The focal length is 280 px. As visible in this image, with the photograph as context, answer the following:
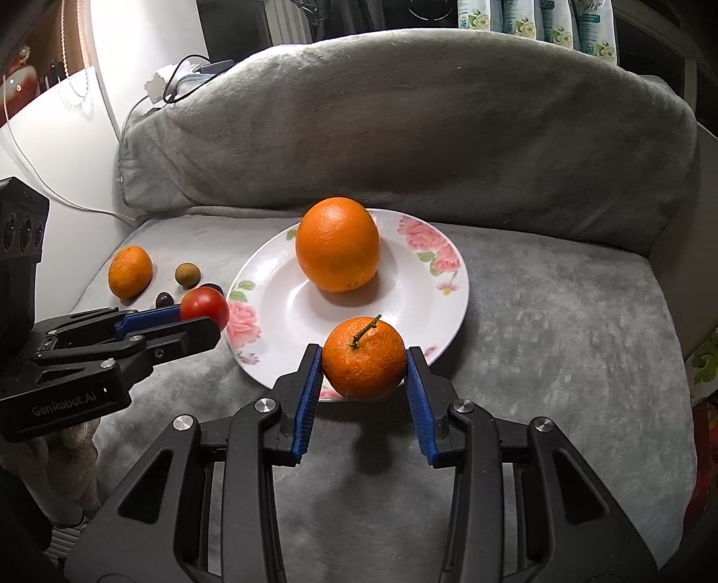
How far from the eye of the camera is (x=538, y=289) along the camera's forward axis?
0.195 meters

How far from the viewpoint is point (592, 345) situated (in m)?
0.149

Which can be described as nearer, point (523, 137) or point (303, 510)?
point (303, 510)

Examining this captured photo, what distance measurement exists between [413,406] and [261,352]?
0.377 ft

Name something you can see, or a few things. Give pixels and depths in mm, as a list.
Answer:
- stemmed mandarin [363,358]: 104 mm

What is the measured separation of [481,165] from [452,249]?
0.095 meters

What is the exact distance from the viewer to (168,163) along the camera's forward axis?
0.340 metres

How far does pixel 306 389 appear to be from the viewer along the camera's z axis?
8.9 centimetres

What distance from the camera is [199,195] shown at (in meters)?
0.369

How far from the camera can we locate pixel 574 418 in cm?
12.0

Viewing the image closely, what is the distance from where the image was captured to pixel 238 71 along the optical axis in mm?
212

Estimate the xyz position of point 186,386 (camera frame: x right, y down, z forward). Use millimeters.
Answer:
(-141, 84, 181)

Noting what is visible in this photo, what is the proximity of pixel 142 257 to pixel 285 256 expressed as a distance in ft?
0.716

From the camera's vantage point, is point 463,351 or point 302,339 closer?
point 463,351

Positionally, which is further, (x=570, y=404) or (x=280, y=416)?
(x=570, y=404)

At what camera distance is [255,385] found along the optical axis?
0.583 ft

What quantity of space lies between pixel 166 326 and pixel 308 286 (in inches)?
5.25

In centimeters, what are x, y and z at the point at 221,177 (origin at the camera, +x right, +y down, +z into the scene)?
(-18.6, -14.1, 31.5)
